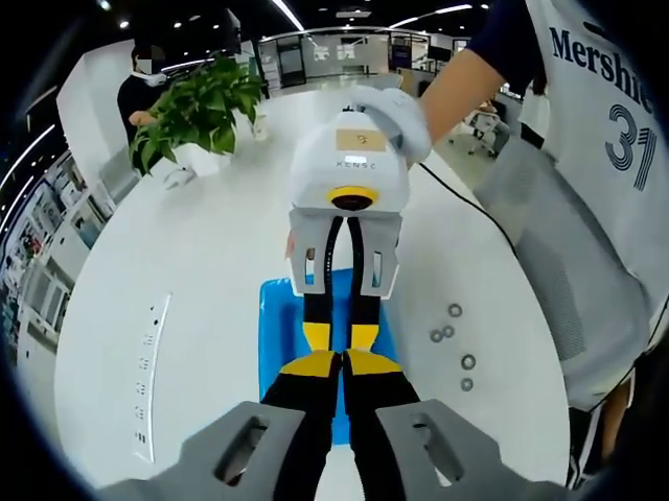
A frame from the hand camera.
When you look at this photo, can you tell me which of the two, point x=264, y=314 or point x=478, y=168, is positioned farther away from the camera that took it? point x=478, y=168
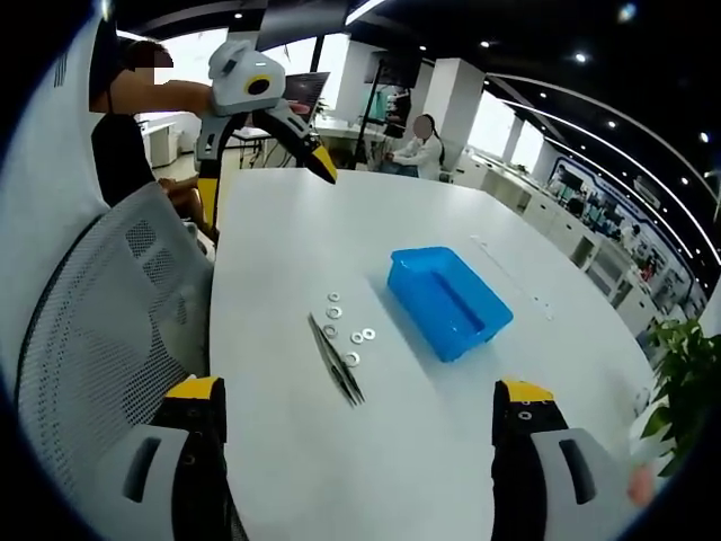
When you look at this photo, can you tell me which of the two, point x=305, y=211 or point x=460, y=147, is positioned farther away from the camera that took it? point x=460, y=147
